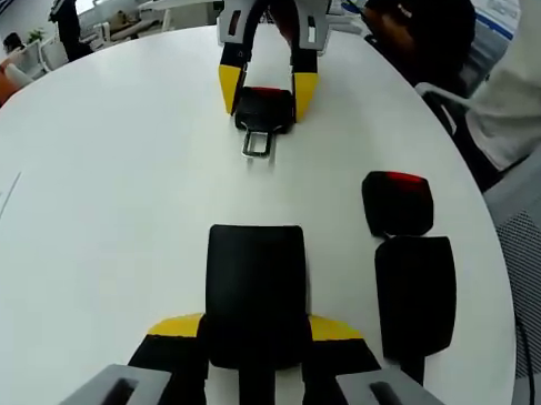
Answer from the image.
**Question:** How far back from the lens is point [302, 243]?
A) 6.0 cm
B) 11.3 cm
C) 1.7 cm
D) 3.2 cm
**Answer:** B

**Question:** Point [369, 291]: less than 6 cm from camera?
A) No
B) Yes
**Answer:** A

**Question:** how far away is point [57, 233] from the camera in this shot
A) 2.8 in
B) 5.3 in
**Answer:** B

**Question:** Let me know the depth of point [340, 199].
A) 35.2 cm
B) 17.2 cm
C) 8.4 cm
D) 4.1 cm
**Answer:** B

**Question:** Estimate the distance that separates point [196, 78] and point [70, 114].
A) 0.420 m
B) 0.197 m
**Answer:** B

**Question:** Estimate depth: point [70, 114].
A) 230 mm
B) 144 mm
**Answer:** A

